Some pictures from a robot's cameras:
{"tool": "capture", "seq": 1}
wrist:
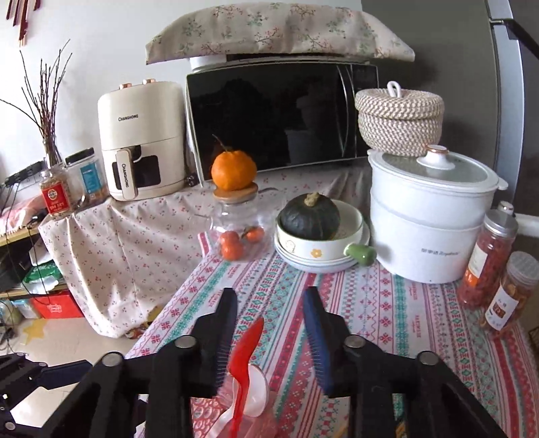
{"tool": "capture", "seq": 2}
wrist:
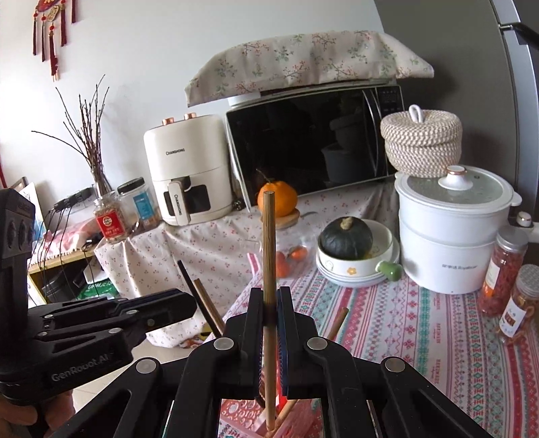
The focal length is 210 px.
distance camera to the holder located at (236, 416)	21 centimetres
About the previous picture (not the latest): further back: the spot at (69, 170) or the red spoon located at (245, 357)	the spot at (69, 170)
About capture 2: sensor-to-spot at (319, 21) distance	69 centimetres
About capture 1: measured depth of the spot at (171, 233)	61 centimetres
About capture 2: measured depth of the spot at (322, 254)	46 centimetres
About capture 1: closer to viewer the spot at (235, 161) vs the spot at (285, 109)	the spot at (235, 161)
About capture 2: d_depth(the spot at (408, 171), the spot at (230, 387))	34 centimetres
